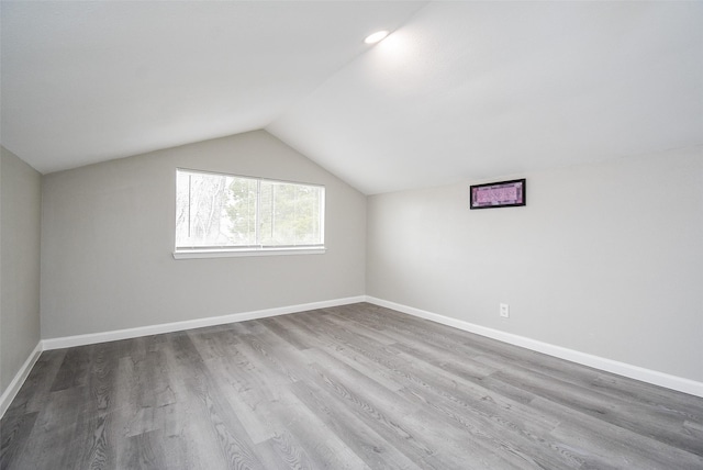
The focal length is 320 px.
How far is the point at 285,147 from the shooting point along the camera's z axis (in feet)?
14.7

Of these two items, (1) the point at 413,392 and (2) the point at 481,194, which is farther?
(2) the point at 481,194

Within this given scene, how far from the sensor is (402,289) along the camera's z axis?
4.65 meters

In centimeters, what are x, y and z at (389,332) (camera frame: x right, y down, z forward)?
(44, 113, 370)

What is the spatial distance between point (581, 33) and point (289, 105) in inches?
98.9

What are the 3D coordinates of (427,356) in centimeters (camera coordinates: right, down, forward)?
(72, 114, 298)

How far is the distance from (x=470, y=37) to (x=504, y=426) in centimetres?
242

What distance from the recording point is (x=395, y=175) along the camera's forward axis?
14.0 ft

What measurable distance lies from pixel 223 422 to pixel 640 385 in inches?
120

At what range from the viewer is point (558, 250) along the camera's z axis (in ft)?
9.93

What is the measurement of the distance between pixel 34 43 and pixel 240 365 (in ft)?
8.00

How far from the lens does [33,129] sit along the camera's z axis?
191 cm

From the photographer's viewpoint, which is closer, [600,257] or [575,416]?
[575,416]

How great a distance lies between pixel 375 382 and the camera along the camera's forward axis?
245 centimetres

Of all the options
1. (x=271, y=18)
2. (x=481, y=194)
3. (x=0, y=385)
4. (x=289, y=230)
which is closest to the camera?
(x=271, y=18)

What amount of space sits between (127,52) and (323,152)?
119 inches

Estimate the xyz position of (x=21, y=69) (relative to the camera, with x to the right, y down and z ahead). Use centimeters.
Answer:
(-131, -66, 126)

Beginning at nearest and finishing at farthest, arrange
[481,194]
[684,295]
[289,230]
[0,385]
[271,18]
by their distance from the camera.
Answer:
[271,18]
[0,385]
[684,295]
[481,194]
[289,230]

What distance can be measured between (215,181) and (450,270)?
3.15 meters

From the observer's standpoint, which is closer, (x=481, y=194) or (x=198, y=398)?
(x=198, y=398)

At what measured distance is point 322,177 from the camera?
4.83 metres

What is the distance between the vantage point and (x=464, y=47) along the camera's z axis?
6.93ft

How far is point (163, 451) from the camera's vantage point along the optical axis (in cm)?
166
